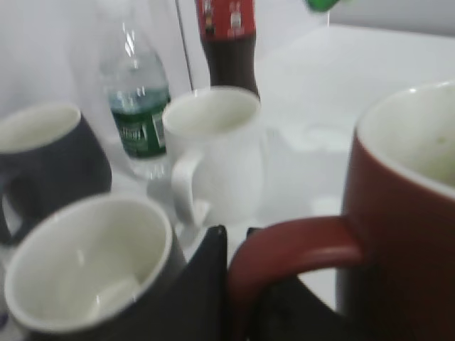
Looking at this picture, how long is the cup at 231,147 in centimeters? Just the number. 12.1
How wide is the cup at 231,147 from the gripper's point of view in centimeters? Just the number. 7.5
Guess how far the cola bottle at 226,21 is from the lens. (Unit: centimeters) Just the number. 34.5
